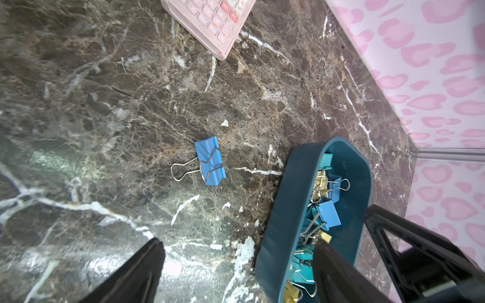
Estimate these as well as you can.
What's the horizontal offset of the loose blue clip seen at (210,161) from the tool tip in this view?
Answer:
Left 1.2 inches
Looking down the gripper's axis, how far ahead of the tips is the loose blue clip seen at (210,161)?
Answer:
4.0 inches
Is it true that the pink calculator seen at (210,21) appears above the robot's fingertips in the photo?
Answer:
Yes
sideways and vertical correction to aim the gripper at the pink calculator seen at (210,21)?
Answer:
Left 1.2 inches; up 4.9 inches
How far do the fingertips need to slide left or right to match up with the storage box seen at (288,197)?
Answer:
Right 2.8 inches
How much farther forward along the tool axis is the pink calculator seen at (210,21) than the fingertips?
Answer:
6.5 inches
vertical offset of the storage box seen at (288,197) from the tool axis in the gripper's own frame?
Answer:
Down 2.8 inches
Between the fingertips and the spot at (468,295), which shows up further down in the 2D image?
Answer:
The spot at (468,295)
